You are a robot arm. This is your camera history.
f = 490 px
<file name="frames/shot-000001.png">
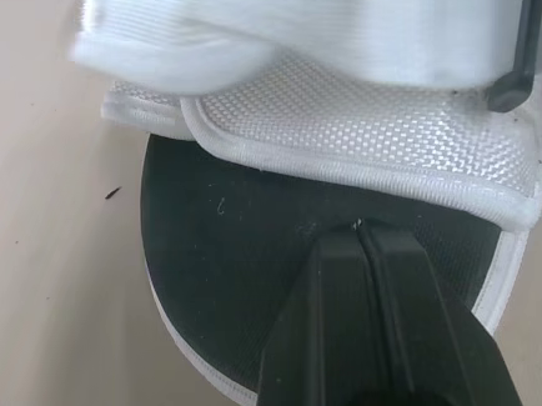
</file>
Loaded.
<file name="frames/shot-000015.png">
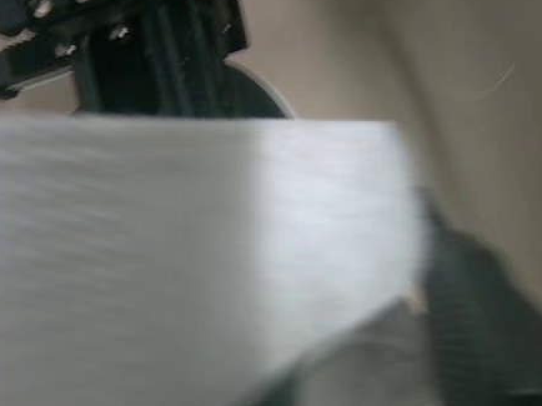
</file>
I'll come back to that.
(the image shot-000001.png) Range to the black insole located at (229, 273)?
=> 4.0 in
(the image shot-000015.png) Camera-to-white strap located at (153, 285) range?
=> 2.8 in
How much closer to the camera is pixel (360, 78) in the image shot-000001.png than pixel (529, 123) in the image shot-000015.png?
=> 3.0 in
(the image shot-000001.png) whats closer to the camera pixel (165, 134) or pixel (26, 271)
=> pixel (165, 134)
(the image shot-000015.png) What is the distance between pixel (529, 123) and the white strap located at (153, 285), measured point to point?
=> 5.4 in
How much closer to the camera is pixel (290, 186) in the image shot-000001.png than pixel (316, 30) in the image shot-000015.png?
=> 2.8 in
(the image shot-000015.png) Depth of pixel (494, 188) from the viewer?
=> 5.9 in
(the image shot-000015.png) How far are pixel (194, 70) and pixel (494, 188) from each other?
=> 4.0 in
